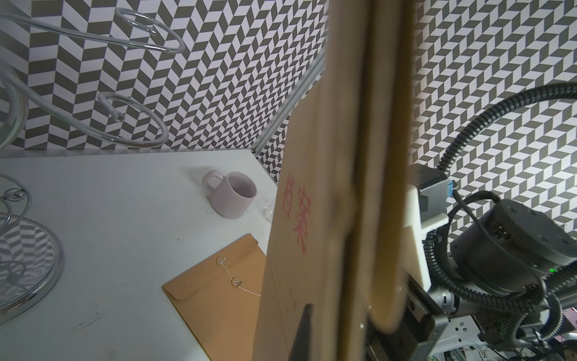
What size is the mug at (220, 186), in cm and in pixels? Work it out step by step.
Actual size ≈ 14.9 cm
Edges: (205, 176), (249, 205)
Apparent size = √((249 − 205)² + (205 − 176)²) = 53 px
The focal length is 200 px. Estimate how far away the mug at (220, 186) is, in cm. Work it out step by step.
Depth = focal length × actual size / apparent size = 200 × 14.9 / 53 = 56.2 cm
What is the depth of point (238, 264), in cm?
50.3
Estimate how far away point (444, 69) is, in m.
0.586
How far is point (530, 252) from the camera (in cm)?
15.7
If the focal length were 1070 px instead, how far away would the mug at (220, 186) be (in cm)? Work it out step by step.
Depth = focal length × actual size / apparent size = 1070 × 14.9 / 53 = 300.8 cm
